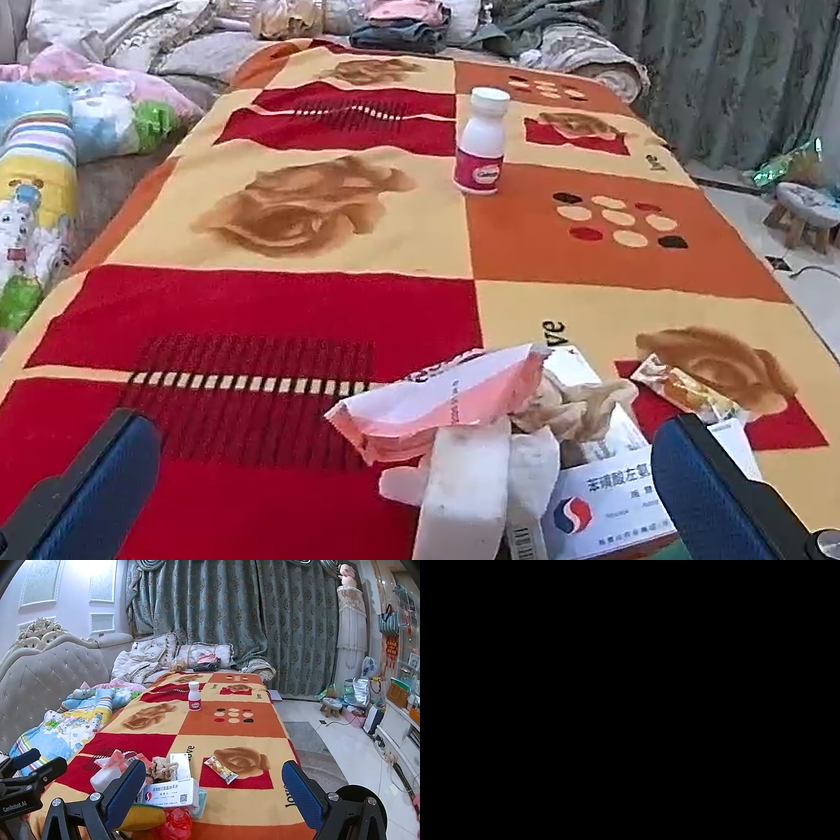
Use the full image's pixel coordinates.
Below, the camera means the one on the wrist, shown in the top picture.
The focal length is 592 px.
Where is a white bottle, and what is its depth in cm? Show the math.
Position in the image: (482, 155)
Edge pixels: (475, 193), (486, 87)
Apparent size = sqrt((486 - 475)^2 + (193 - 87)^2) = 107 px
Real size: about 11.2 cm
Depth = focal length * real size / apparent size = 592 * 11.2 / 107 = 62.0 cm
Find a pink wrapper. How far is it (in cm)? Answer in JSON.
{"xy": [436, 413], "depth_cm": 22.0}
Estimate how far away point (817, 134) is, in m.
2.045
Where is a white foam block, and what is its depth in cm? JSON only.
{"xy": [451, 533], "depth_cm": 18.1}
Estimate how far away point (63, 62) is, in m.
1.070
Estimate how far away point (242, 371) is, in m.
0.361
